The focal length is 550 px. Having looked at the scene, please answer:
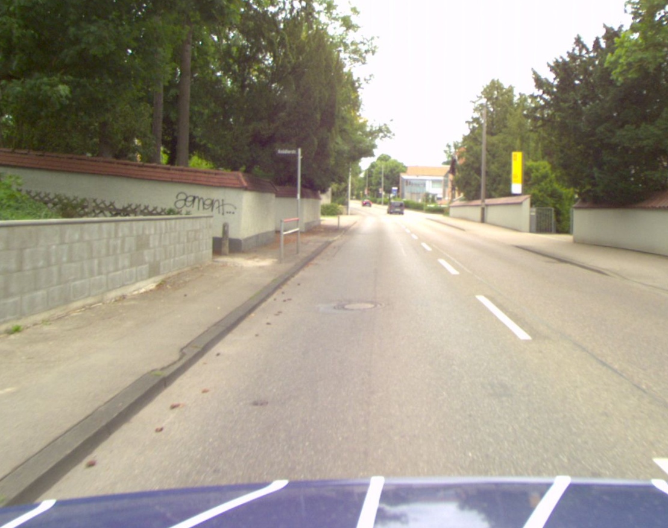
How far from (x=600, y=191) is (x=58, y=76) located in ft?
53.2

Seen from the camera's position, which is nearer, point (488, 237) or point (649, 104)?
point (649, 104)

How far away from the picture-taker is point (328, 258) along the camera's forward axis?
55.7 ft

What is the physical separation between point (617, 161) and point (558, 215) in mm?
17908

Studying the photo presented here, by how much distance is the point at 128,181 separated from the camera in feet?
49.4

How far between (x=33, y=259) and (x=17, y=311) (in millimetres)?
619

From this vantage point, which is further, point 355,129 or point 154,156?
point 355,129

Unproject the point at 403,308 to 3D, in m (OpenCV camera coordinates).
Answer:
(1.15, 0.68, 8.78)

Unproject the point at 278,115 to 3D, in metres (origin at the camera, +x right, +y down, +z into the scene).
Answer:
(-1.75, -4.99, 18.12)

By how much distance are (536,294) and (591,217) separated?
515 inches

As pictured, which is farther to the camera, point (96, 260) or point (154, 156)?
point (154, 156)

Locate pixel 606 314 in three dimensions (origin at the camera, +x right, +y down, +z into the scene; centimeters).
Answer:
(420, 75, 819)

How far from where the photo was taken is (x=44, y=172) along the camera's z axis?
15.2 meters

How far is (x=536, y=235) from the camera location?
27.4 meters

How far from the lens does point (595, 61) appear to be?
58.3 ft

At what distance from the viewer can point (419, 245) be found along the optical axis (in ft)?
66.6

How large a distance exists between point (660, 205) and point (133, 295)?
575 inches

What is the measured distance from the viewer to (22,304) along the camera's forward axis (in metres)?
6.56

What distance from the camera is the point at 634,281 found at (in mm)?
11626

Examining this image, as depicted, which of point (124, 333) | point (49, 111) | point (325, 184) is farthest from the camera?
point (325, 184)

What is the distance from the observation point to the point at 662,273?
12.5m

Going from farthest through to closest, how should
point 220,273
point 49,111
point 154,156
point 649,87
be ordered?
point 154,156 → point 649,87 → point 220,273 → point 49,111

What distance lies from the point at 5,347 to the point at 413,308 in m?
5.36
